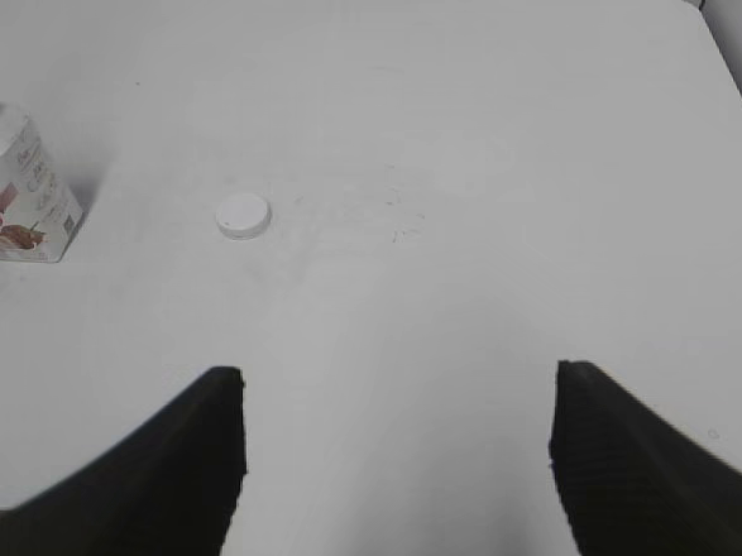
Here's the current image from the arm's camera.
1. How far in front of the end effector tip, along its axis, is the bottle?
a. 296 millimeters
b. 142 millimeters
a
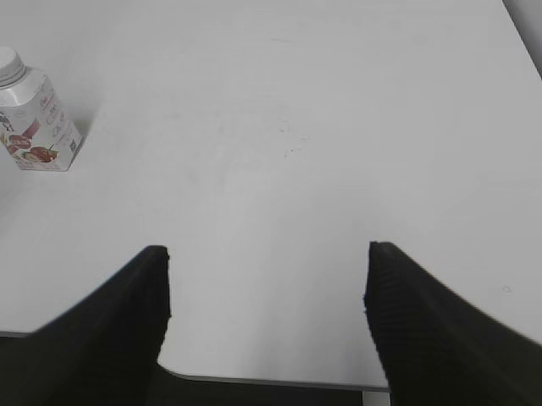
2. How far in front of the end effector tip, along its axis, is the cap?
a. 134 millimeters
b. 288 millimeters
b
